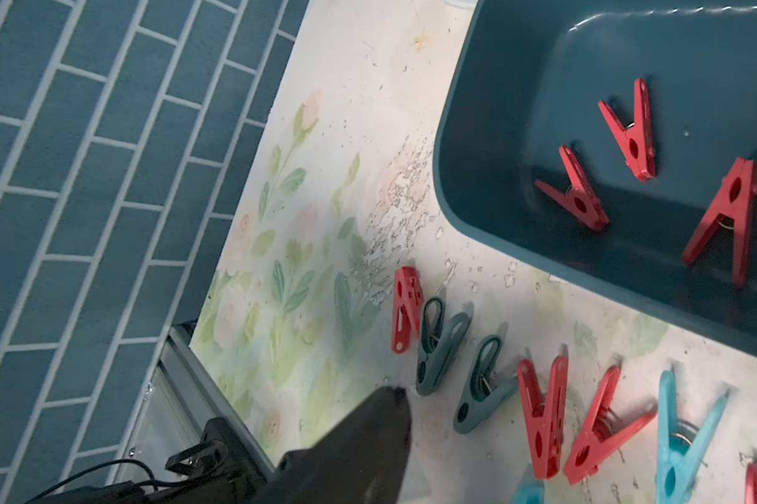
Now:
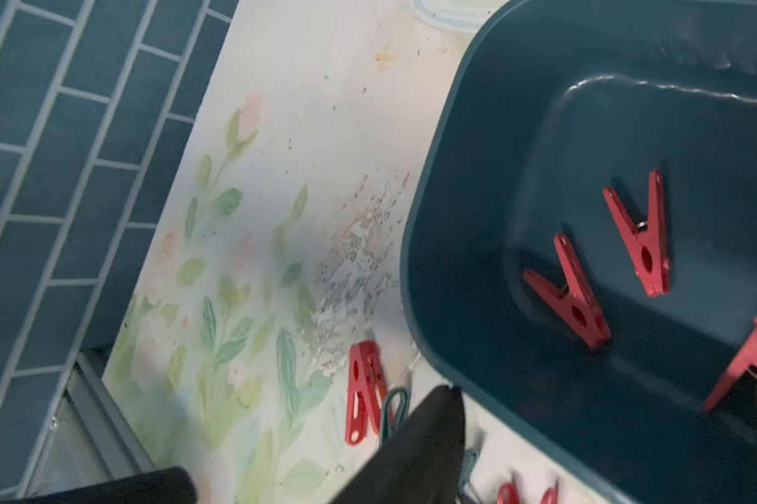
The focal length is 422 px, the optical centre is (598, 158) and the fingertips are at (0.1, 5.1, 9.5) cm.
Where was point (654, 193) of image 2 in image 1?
[639, 97]
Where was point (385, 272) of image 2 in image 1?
[423, 210]
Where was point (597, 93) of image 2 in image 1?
[593, 31]
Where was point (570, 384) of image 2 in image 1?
[577, 262]
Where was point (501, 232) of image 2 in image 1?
[517, 155]
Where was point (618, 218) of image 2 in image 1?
[610, 122]
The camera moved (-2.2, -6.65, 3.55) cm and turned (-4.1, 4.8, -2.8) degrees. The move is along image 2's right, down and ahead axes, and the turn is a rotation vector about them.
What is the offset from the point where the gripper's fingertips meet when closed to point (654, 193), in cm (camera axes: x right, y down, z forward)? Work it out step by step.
In image 1: (639, 97)
Lens distortion: small
With the camera's turn undone = (639, 97) rotated by (4.1, -4.8, 2.8) degrees = (608, 67)
Shift in y = 67 - 193 = -126 px
Pixels from centre = 67 - 158 = -91 px
Depth = (focal length · move down - pixels from centre · move ahead) / shift = (422 · (-6.65) - (-91) · 3.55) / (-126) = (-2806.3 - (-323.05)) / (-126) = -2483.25 / (-126) = 19.7 cm
Right of the camera = (x - centre x) · depth / focal length = (654 - 598) · 19.7 / 422 = 2.6 cm
Down from the camera = (y - centre y) · depth / focal length = (193 - 158) · 19.7 / 422 = 1.6 cm
From the fingertips = (right, down, depth) - fingertips = (2.6, 1.6, 19.7) - (0.1, 5.1, 9.5) = (2.5, -3.5, 10.2) cm
If I closed now, would that point be between the fingertips? no
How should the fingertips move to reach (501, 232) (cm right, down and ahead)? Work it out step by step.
In image 1: (517, 155)
Lens distortion: small
With the camera's turn undone = (517, 155) rotated by (4.1, -4.8, 2.8) degrees = (480, 119)
Shift in y = 119 - 232 = -113 px
Pixels from centre = 119 - 158 = -39 px
Depth = (focal length · move down - pixels from centre · move ahead) / shift = (422 · (-6.65) - (-39) · 3.55) / (-113) = (-2806.3 - (-138.45)) / (-113) = -2667.85 / (-113) = 23.6 cm
Right of the camera ≈ -5.4 cm
Down from the camera ≈ 3.8 cm
From the fingertips = (right, down, depth) - fingertips = (-5.4, 3.8, 23.6) - (0.1, 5.1, 9.5) = (-5.5, -1.3, 14.1) cm
If I closed now, would that point be between the fingertips? no
